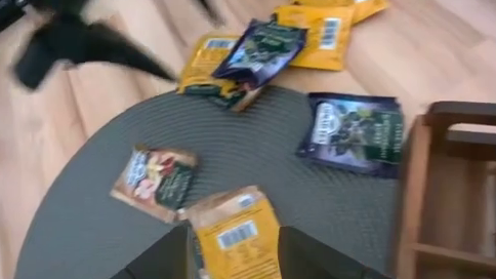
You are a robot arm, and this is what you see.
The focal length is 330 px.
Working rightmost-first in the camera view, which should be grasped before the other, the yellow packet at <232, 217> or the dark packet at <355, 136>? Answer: the dark packet
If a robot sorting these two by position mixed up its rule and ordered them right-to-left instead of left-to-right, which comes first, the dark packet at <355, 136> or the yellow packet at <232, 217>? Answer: the dark packet
